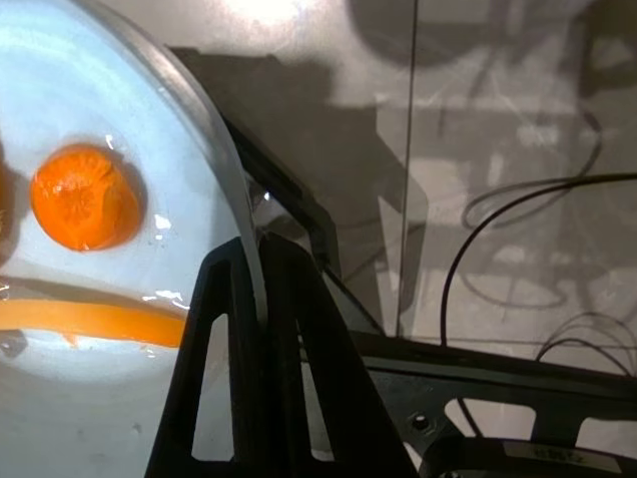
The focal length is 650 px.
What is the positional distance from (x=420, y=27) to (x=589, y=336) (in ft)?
1.367

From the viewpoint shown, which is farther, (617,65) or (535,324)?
(535,324)

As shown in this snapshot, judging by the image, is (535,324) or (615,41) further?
(535,324)

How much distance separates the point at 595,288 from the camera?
2.643 feet

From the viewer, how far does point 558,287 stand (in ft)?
2.650

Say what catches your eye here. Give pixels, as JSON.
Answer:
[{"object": "pale blue dish", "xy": [95, 421]}]

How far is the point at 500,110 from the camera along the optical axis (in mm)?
733

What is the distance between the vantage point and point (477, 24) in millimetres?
702

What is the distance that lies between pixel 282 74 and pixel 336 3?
0.295ft

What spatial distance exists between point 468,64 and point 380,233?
20.8 cm

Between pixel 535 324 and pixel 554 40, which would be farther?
pixel 535 324

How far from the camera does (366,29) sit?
710mm

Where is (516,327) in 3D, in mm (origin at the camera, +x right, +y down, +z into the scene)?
(235, 109, 831)

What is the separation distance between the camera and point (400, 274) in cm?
81.6

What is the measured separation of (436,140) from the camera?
74.9 centimetres

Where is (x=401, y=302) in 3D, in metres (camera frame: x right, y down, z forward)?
(0.099, 0.080, 0.831)

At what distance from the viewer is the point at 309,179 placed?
2.587 feet

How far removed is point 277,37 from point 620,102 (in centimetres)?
35.5
